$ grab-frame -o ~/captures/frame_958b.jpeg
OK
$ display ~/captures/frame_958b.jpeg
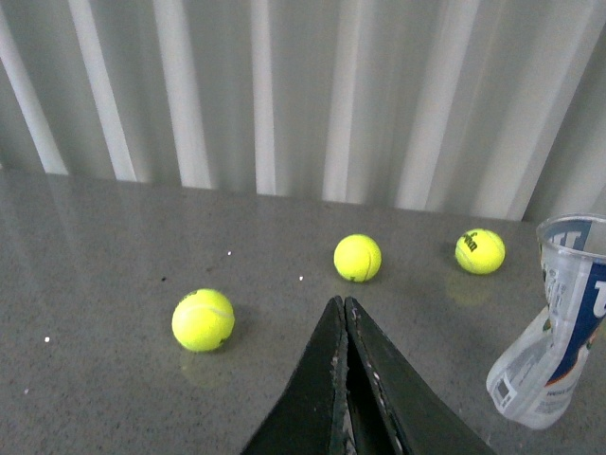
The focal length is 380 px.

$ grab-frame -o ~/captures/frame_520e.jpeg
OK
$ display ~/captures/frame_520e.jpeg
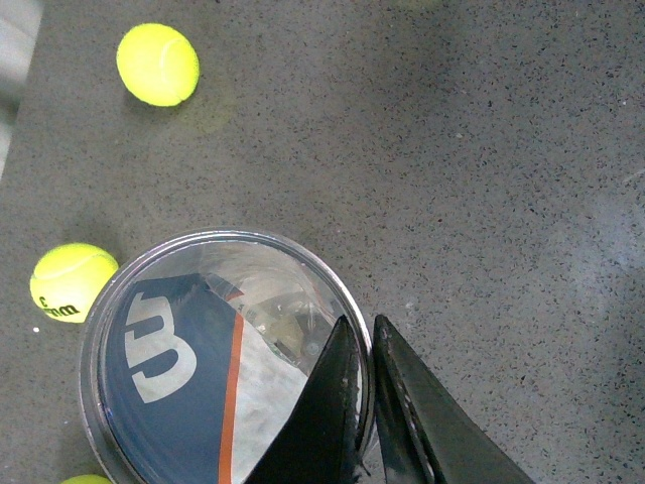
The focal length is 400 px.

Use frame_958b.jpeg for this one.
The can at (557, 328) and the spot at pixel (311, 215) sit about 465 millimeters from each other.
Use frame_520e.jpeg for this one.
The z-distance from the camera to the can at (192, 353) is 126 millimeters.
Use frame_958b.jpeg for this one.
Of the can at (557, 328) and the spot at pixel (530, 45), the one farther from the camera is the spot at pixel (530, 45).
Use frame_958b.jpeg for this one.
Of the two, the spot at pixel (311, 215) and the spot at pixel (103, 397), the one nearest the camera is the spot at pixel (103, 397).
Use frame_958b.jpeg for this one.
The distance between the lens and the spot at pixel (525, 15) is 555 millimeters.
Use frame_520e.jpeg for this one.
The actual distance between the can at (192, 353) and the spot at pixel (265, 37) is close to 330 millimeters.
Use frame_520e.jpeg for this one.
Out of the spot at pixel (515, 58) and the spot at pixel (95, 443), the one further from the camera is the spot at pixel (515, 58).
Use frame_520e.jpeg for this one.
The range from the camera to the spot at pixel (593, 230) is 278 millimeters.
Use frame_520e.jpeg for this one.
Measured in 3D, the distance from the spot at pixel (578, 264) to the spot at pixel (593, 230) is 26 millimeters.
